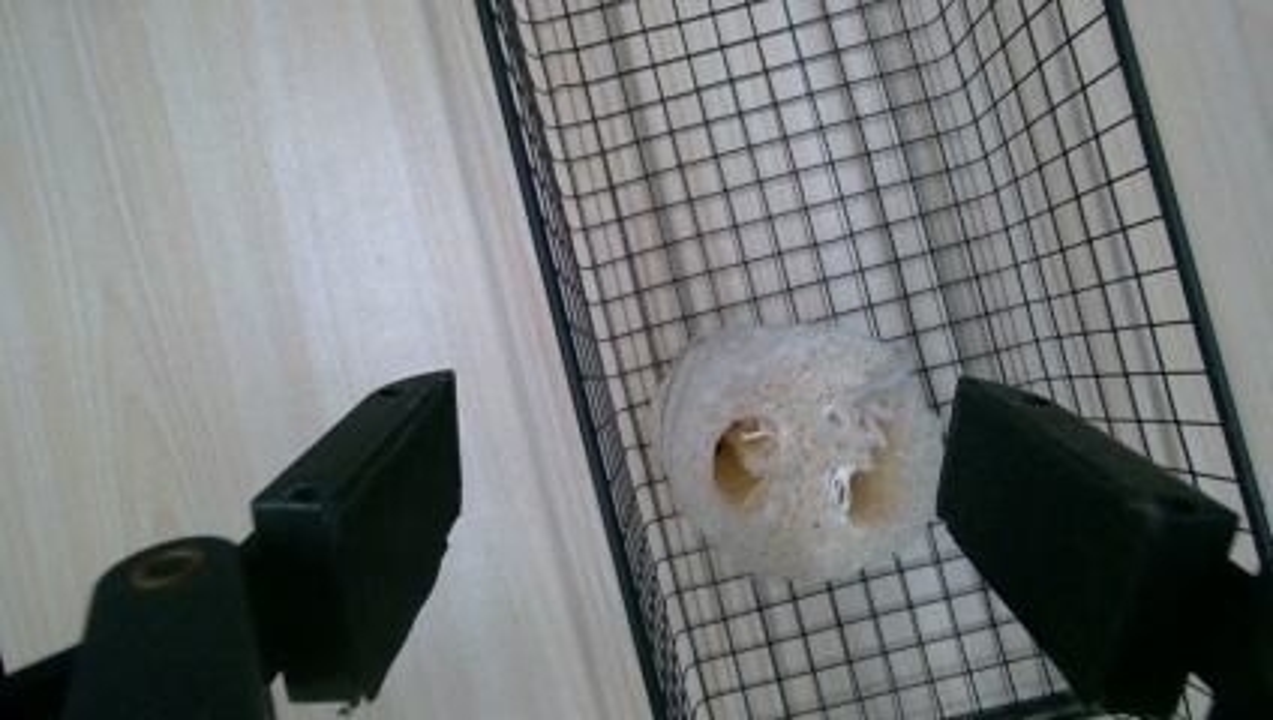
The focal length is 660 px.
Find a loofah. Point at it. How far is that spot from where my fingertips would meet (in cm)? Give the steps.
Where the fingertips would meet: at (687, 397), depth ~ 11.2 cm
Loofah: at (797, 451), depth ~ 14.9 cm
Ahead = object depth - fingertip depth = 14.9 - 11.2 = 3.7 cm
Right of the fingertips ~ 2.8 cm
Down from the fingertips ~ 1.4 cm
Total distance = sqrt(ahead**2 + right**2 + down**2) = sqrt(3.7**2 + 2.8**2 + 1.4**2) = 4.8 cm
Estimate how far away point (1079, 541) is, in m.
0.070
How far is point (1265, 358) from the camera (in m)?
0.222
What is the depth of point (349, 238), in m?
0.238
